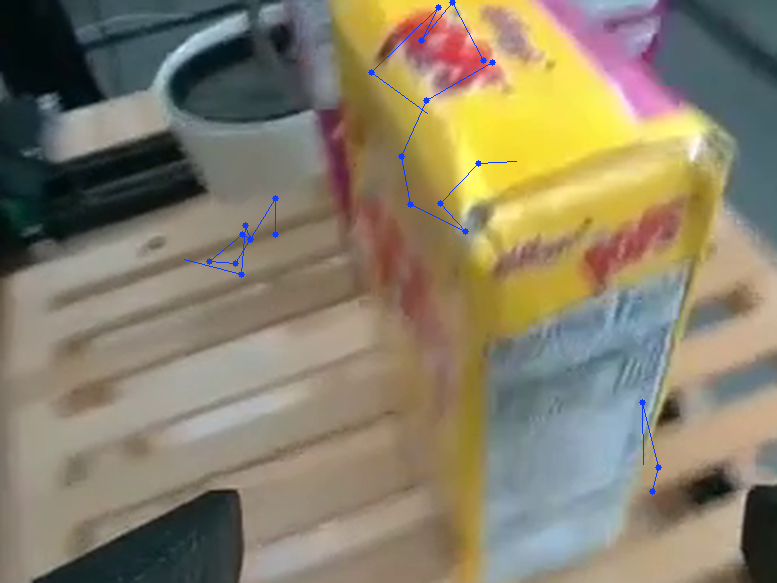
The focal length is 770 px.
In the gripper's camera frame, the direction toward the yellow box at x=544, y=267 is up.
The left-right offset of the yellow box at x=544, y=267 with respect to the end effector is 0.006 metres to the right.
